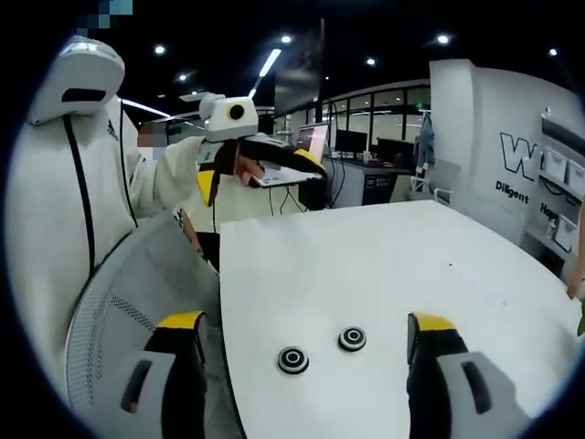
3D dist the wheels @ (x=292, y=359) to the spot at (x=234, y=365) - 3.5 inches
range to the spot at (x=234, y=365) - 8.5 inches
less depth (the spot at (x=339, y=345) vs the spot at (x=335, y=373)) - the spot at (x=335, y=373)
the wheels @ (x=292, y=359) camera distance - 8.6 inches
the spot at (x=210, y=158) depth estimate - 8.5 inches
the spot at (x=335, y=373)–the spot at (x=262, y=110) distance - 226.5 inches
